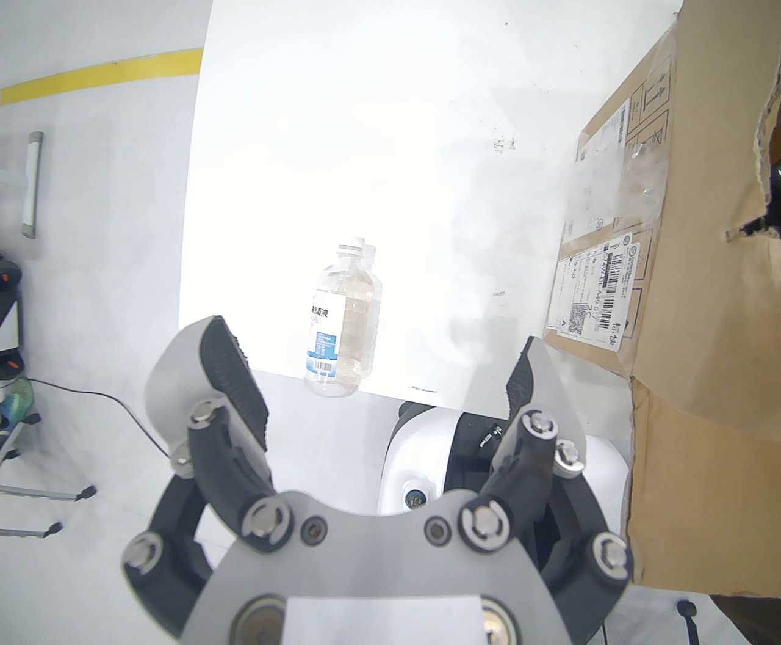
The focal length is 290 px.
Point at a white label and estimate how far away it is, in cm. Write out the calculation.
Position in the image: (326, 305)
Edges: (318, 374), (330, 293)
Apparent size = √((330 - 318)² + (374 - 293)²) = 82 px
Real size ≈ 8.9 cm
Distance = focal length · real size / apparent size = 290 · 8.9 / 82 = 31.5 cm
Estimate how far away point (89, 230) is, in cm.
113.5
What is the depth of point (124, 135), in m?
1.06
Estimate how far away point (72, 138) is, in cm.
110.7
